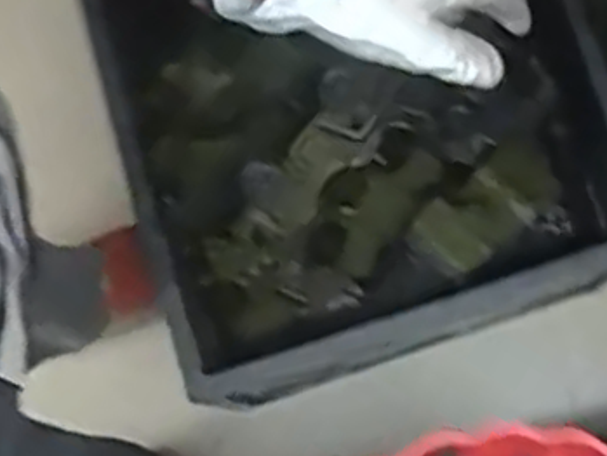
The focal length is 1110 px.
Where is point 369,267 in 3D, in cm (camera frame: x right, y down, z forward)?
(6.6, 3.9, 110.7)

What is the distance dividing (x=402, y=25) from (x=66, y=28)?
0.540 meters

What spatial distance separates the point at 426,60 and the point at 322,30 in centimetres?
5.5

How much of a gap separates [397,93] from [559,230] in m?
0.231

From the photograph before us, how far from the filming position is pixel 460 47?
1.753ft

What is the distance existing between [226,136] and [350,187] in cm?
13.3

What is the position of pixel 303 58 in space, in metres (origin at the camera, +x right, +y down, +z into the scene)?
(0.000, -0.173, 1.127)

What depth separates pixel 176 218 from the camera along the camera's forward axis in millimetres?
1071

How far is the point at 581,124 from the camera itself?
1.038 meters

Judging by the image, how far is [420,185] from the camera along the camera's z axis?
3.653 feet

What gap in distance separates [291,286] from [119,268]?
0.178 metres

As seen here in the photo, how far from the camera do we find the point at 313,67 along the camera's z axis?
1.126 meters

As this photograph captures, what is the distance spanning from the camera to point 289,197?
1.026 metres

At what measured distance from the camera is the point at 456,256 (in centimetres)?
105.9

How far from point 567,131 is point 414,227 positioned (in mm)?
186

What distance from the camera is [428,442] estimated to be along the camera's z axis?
492mm

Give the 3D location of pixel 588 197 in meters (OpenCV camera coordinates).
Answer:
(0.287, -0.030, 1.095)

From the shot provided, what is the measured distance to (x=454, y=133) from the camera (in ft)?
3.907
